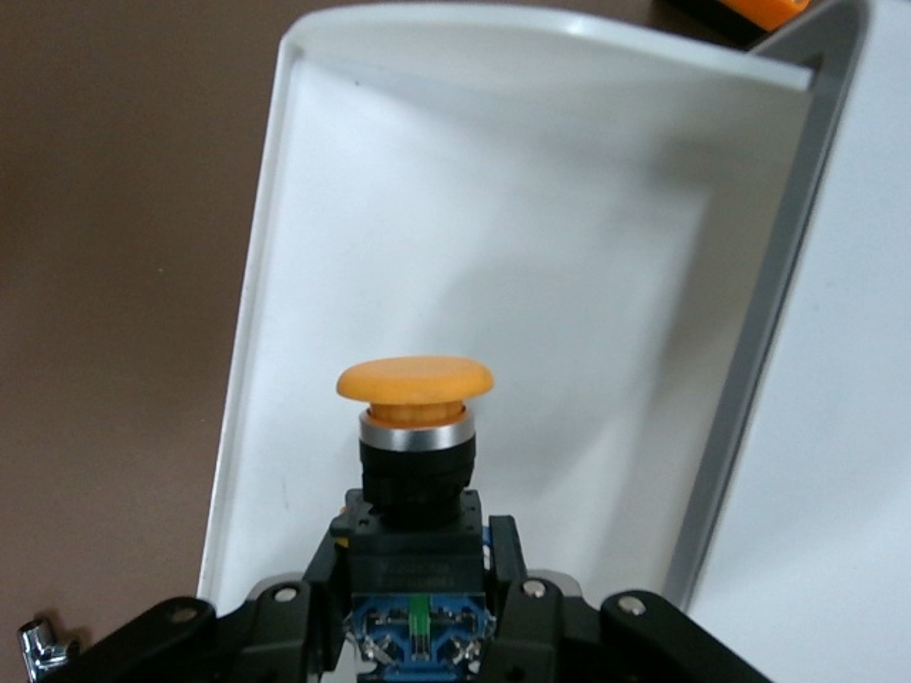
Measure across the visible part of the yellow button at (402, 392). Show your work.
True size ≈ 3.7 cm
Opposite edges: (344, 396), (491, 386)
Size in the image = √((491 − 344)² + (396 − 386)²) = 147 px
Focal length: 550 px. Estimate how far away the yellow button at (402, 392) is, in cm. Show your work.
Distance = focal length × true size / size in the image = 550 × 3.7 / 147 = 13.8 cm
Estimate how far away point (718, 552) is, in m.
0.131
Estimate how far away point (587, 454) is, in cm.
21.1
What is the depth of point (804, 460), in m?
0.128
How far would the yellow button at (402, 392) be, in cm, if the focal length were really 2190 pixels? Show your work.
Distance = focal length × true size / size in the image = 2190 × 3.7 / 147 = 55.1 cm
